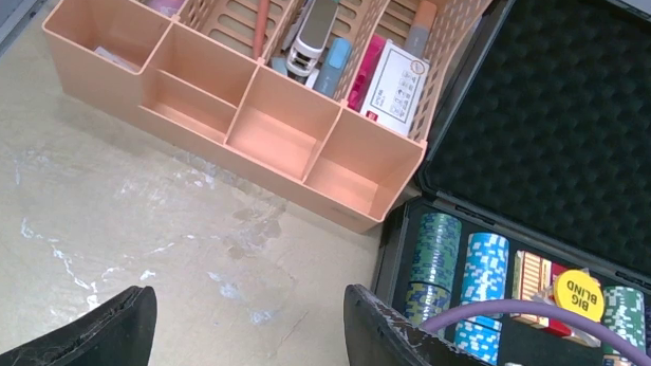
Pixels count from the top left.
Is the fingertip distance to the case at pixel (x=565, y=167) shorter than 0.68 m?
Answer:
yes
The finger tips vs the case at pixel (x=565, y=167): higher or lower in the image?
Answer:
lower
